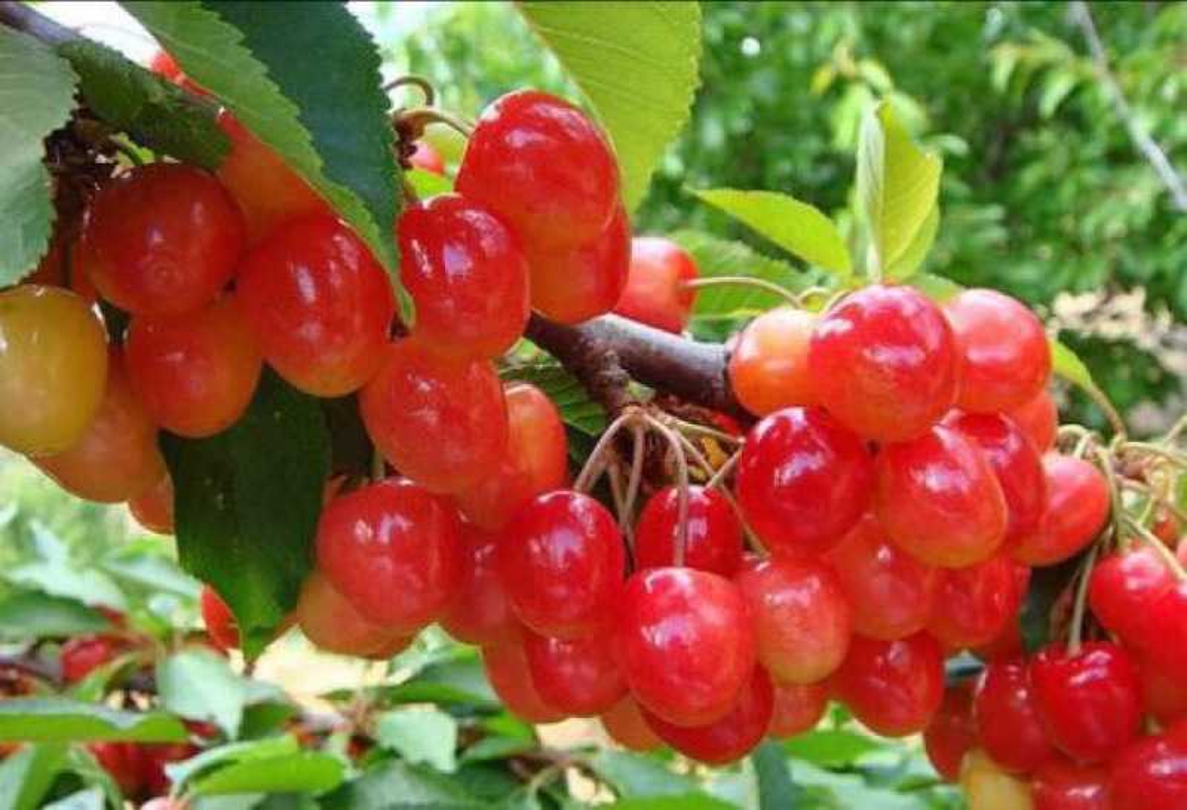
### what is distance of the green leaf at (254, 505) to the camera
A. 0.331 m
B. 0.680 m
A

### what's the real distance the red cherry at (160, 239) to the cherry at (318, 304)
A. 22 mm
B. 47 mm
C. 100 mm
A

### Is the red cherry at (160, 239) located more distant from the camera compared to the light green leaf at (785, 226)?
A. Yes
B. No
B

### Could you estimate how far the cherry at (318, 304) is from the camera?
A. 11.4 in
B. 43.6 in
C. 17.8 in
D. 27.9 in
A

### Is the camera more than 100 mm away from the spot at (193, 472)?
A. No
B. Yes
B

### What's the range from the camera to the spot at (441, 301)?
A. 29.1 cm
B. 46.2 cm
A

